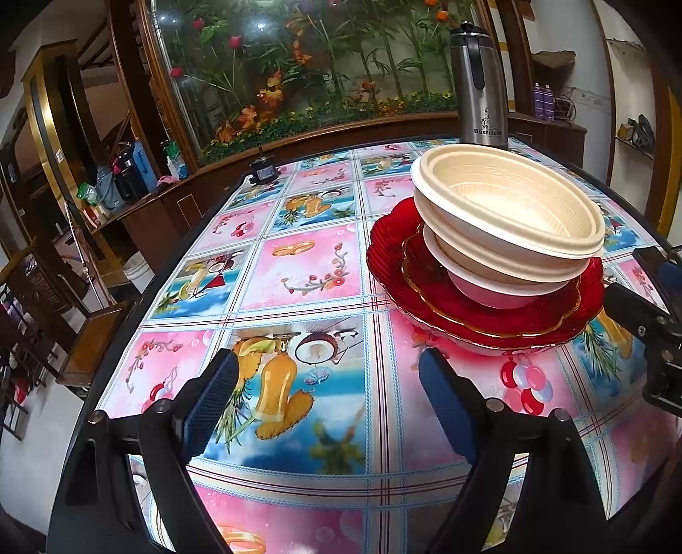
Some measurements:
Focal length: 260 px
Operator: What depth does the camera see the pale pink bowl at column 490, row 290 at, in cm? Round it. Just the number.
Robot: 13
Operator: the depth at the tablecloth at column 299, row 273, in cm? Round it. Just the number.
Robot: 28
Operator: Could you figure out which of the large red plate at column 384, row 252 and the spot at column 475, row 96 is farther away?
Robot: spot at column 475, row 96
Operator: ok so the spot at column 143, row 437 and the small gold-rimmed red plate at column 431, row 277, which one is further away from the camera in this shot
Robot: small gold-rimmed red plate at column 431, row 277
Operator: depth check: the spot at column 225, row 311 beyond the spot at column 431, row 113?
Robot: Nope
Operator: What's the depth of the spot at column 394, row 447 in this frame, in cm? Round it. Just the number.
Robot: 13
Operator: Is the spot at column 489, row 90 more distant from the camera than 20 centimetres?
Robot: Yep
Operator: Quick one: depth of the spot at column 384, row 402, in cm? Round it. Just the number.
Robot: 15
